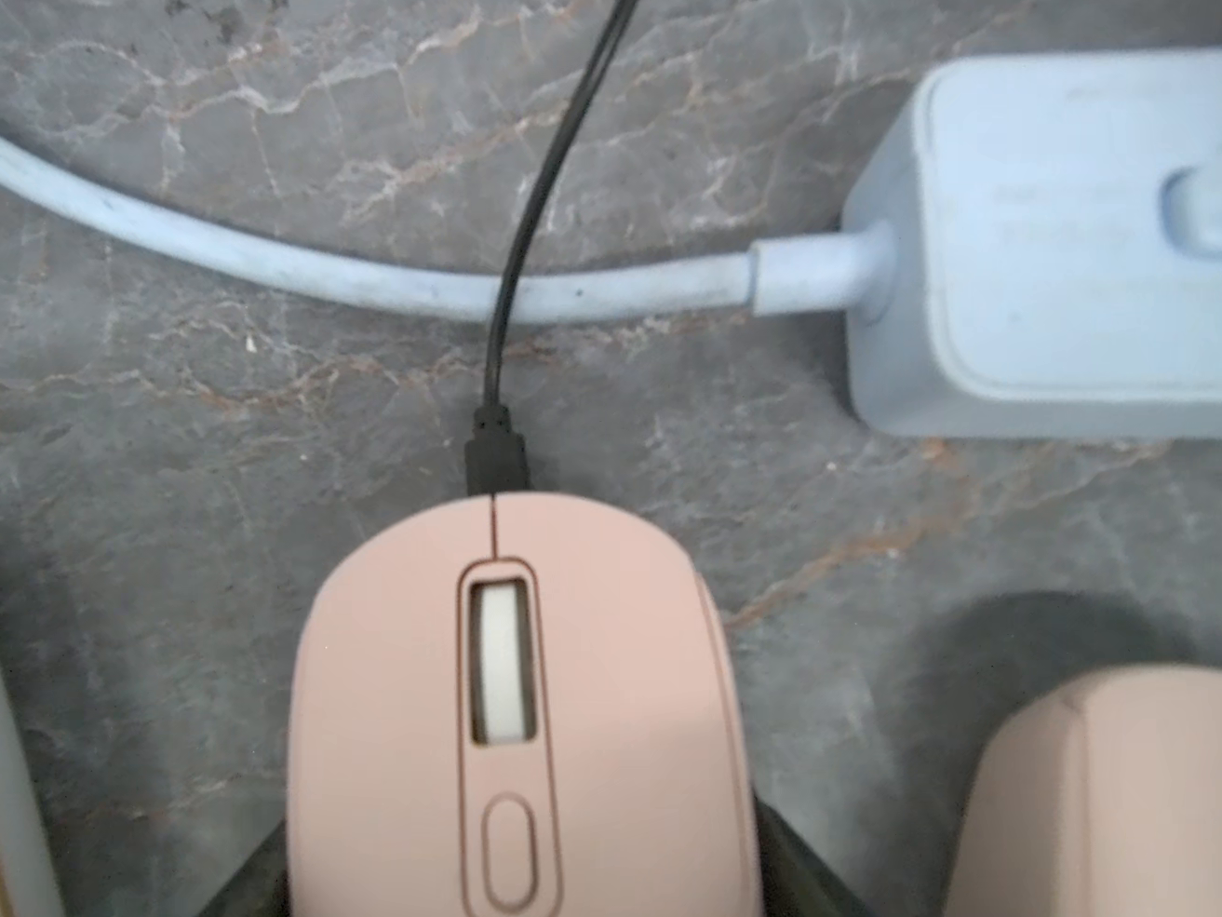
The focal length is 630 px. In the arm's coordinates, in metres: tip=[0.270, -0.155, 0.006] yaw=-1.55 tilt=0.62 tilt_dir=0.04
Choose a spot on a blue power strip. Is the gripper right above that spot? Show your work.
Blue power strip: pixel (1134, 244)
Going straight down, the gripper lands at: (526, 832)
Offset right in the picture ~ 0.077 m
Offset up in the picture ~ 0.074 m
Picture right, in the arm's axes = (cos(yaw), sin(yaw)) = (cos(-1.55), sin(-1.55)) = (0.021, -1.000)
Picture up, in the arm's axes = (-sin(yaw), cos(yaw)) = (1.000, 0.021)
Move = offset right * picture right + offset up * picture up = 0.077 * (0.021, -1.000) + 0.074 * (1.000, 0.021) = (0.076, -0.075) m
Goal = tip + move = (0.270, -0.155) + (0.076, -0.075) = (0.346, -0.230) m
Length of the move = sqrt(0.076**2 + (-0.075)**2) = 0.107 m
Lined up (within 0.02 m)? 0.107 >= 0.02, so no
